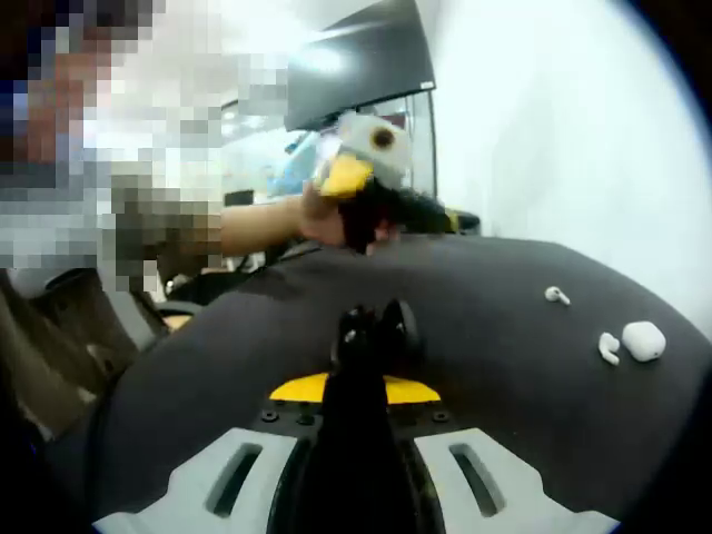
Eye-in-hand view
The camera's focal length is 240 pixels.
Does this frame include the black table? (yes/no)
Answer:
yes
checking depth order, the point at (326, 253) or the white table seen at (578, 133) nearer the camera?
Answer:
I can't answer that: there isn't a white table in the photo.
Determine whether the point at (452, 344) or the point at (342, 138) is closer to the camera.
Answer:
the point at (452, 344)
The point at (260, 144) or the point at (413, 90): which one is nearer the camera?
Answer:
the point at (413, 90)
